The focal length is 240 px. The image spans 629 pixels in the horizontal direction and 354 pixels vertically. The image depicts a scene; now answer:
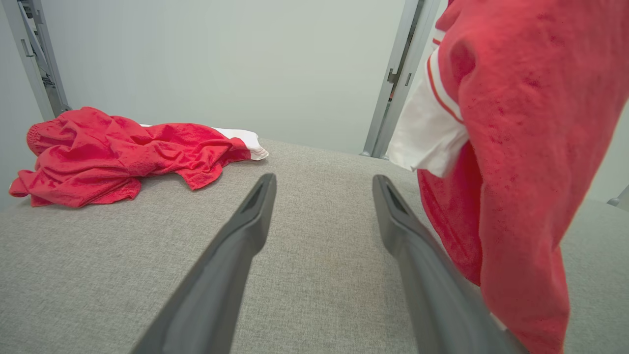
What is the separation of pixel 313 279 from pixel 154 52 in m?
0.779

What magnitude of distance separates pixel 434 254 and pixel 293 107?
0.706 m

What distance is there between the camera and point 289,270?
0.217 meters

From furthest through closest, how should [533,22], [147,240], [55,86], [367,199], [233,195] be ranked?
[55,86], [367,199], [233,195], [147,240], [533,22]

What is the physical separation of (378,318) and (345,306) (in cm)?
2.9

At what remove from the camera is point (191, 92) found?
72.3cm

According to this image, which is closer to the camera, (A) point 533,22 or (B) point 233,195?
(A) point 533,22

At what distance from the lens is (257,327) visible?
17.5 centimetres

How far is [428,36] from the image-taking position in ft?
2.023

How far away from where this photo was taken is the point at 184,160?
12.24 inches

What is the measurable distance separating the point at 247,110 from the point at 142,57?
0.332 meters

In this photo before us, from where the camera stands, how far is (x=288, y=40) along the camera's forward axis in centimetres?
64.3

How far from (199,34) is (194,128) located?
0.425 meters

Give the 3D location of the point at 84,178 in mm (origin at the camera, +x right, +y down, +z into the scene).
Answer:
(-247, 10, 246)

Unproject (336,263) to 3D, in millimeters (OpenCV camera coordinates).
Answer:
(21, 91, 231)

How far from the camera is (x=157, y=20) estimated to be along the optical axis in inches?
24.71

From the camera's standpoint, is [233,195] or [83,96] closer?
[233,195]

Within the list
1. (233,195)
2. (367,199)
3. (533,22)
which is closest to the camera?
(533,22)

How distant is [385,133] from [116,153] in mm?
680

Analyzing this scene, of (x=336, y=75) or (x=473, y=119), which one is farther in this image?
(x=336, y=75)

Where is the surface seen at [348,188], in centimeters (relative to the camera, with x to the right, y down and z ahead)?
(4.8, 2.7, 34.1)

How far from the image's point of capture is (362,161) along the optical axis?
446mm

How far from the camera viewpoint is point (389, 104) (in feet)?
2.352
